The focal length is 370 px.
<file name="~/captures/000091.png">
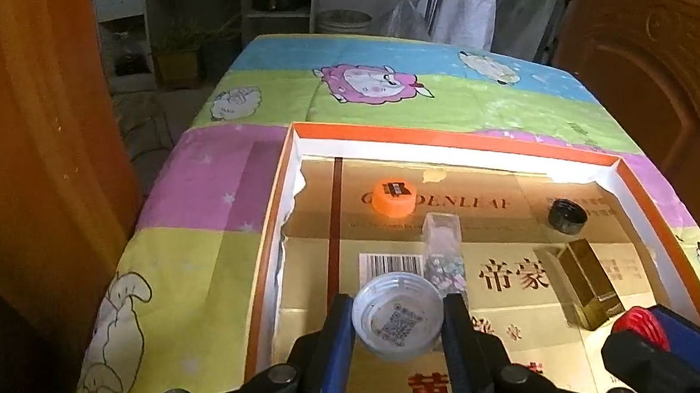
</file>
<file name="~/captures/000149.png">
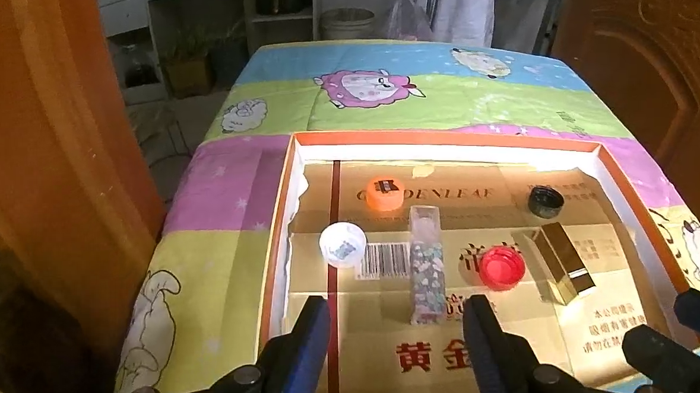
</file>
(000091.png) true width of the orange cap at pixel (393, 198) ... 3.1 cm
